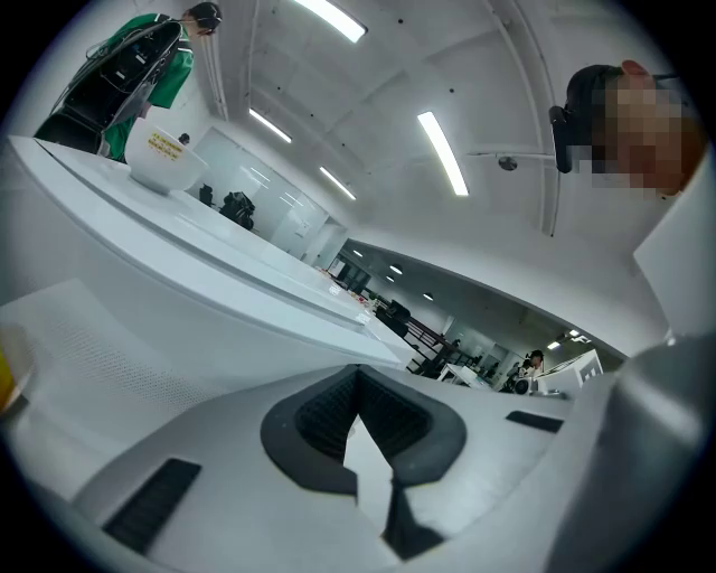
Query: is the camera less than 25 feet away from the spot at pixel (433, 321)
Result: yes
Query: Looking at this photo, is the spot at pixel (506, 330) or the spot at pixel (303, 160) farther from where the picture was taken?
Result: the spot at pixel (303, 160)
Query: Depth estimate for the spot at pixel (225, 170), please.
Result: 11 feet
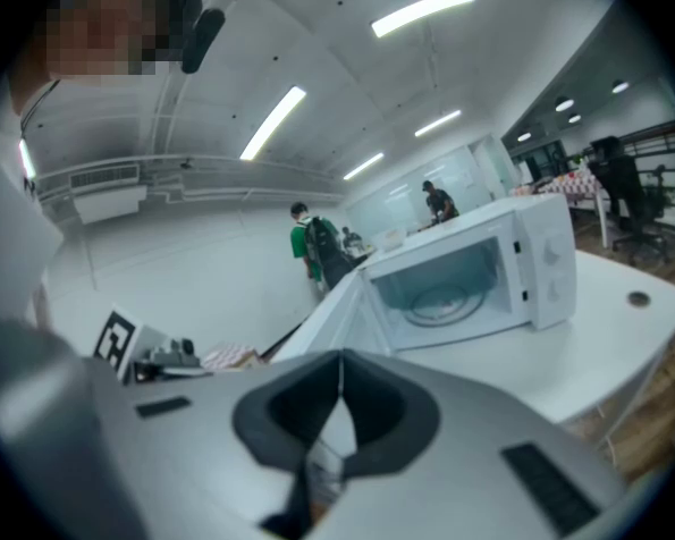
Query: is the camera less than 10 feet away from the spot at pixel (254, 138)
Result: yes
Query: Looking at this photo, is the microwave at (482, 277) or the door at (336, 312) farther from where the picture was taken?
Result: the microwave
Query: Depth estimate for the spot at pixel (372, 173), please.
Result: 16 feet
